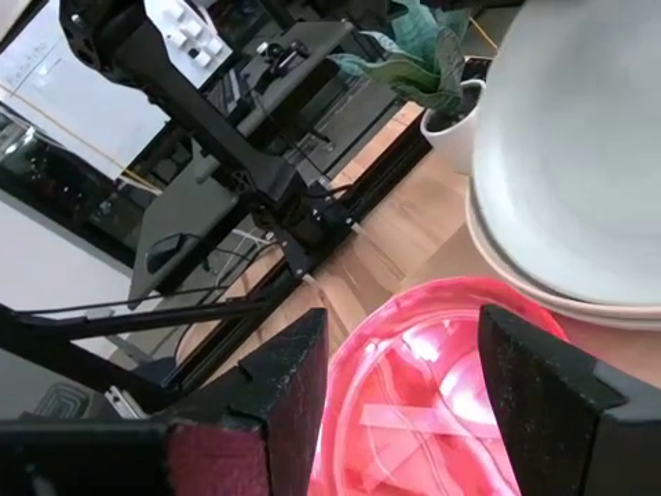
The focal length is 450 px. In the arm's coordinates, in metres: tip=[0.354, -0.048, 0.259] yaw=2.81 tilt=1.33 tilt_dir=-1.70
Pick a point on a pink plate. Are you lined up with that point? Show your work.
Pink plate: pixel (449, 379)
Where the gripper would land if it went straight down: (592, 491)
Error right in the image ~ -0.049 m
Error up in the image ~ 0.070 m
Image right, in the arm's axes = (cos(yaw), sin(yaw)) = (cos(2.81), sin(2.81)) = (-0.946, 0.326)
Image up, in the arm's axes = (-sin(yaw), cos(yaw)) = (-0.326, -0.946)
Move = error right * image right + error up * image up = -0.049 * (-0.946, 0.326) + 0.070 * (-0.326, -0.946) = (0.024, -0.082) m
Goal = tip + move = (0.354, -0.048) + (0.024, -0.082) = (0.378, -0.130) m
Length of the move = sqrt(0.024**2 + (-0.082)**2) = 0.085 m
Lined up (within 0.02 m)? 0.085 >= 0.02, so no
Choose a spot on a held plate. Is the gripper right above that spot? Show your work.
Held plate: pixel (630, 152)
Where the gripper would land if it went straight down: (592, 491)
Error right in the image ~ 0.090 m
Error up in the image ~ 0.155 m
Image right, in the arm's axes = (cos(yaw), sin(yaw)) = (cos(2.81), sin(2.81)) = (-0.946, 0.326)
Image up, in the arm's axes = (-sin(yaw), cos(yaw)) = (-0.326, -0.946)
Move = error right * image right + error up * image up = 0.090 * (-0.946, 0.326) + 0.155 * (-0.326, -0.946) = (-0.136, -0.117) m
Goal = tip + move = (0.354, -0.048) + (-0.136, -0.117) = (0.218, -0.165) m
Length of the move = sqrt((-0.136)**2 + (-0.117)**2) = 0.179 m
Lined up (within 0.02 m)? 0.179 >= 0.02, so no
